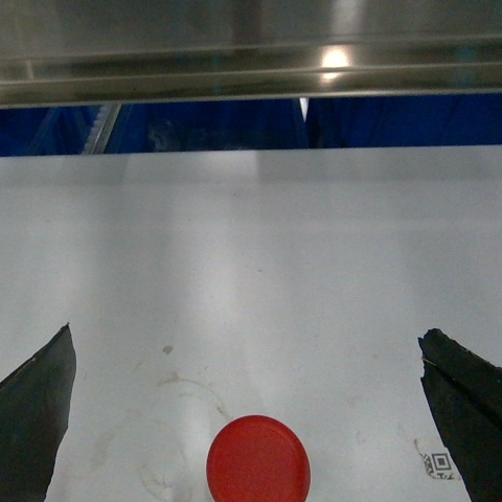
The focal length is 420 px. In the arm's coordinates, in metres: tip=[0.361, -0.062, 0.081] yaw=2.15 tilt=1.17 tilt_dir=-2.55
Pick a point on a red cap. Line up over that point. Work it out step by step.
Red cap: at (258, 458)
Where the gripper would land: (243, 433)
Gap right in the image ≈ 0.005 m
Gap up in the image ≈ -0.008 m
Image right, in the arm's axes = (cos(yaw), sin(yaw)) = (cos(2.15), sin(2.15)) = (-0.547, 0.837)
Image up, in the arm's axes = (-sin(yaw), cos(yaw)) = (-0.837, -0.547)
Move = gap right × image right + gap up × image up = 0.005 × (-0.547, 0.837) + (-0.008) × (-0.837, -0.547) = (0.004, 0.009) m
Goal = tip + move = (0.361, -0.062) + (0.004, 0.009) = (0.365, -0.053) m
Length of the move = √(0.004² + 0.009²) = 0.010 m
Lined up before the move (within 0.02 m)? 0.010 < 0.02, so yes
